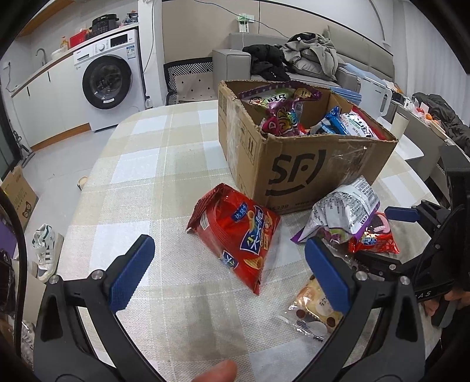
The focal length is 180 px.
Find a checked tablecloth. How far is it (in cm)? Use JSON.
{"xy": [141, 176], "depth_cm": 31.8}
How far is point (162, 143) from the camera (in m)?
0.400
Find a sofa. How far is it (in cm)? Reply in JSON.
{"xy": [231, 66], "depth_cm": 151.1}
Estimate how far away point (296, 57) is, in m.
1.760
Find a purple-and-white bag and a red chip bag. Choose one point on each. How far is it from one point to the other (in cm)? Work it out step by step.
Purple-and-white bag: pixel (344, 212), depth ≈ 16.7 cm
Red chip bag: pixel (238, 232), depth ≈ 17.2 cm
Gap across the image ≈ 11.8 cm
Depth gap = 17.2 − 16.7 = 0.5 cm
Straight-line distance = √(gap across the image² + depth gap²) = √(11.8² + 0.5²) = 11.8 cm
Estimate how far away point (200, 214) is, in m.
0.198
